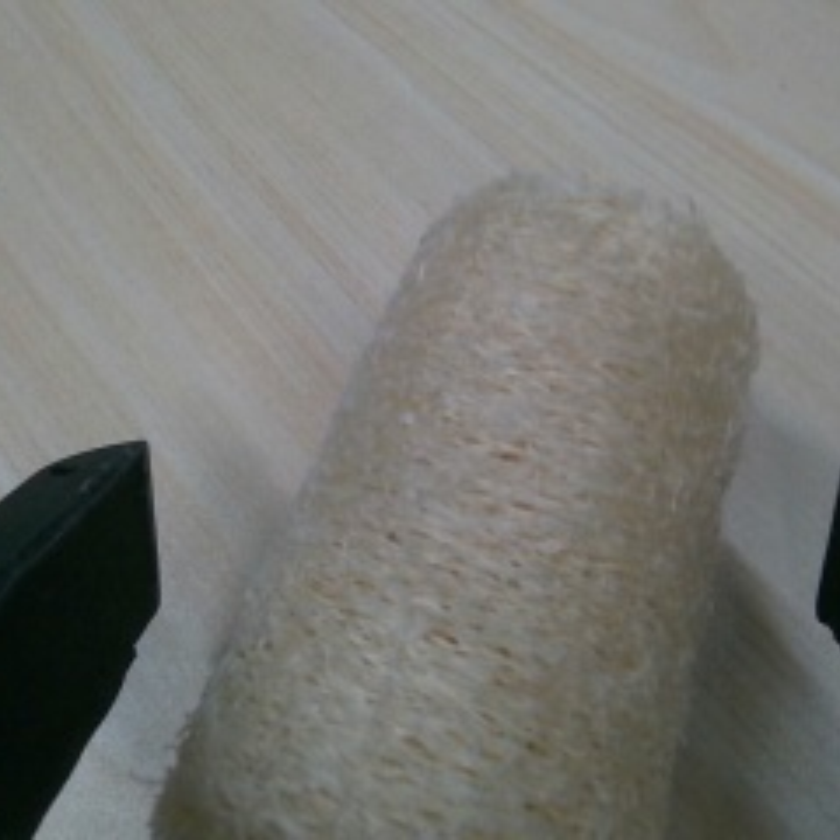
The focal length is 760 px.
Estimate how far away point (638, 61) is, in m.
0.151
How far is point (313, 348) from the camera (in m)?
0.129
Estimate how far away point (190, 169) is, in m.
0.146
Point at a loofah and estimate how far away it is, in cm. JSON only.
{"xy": [446, 698], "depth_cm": 6.5}
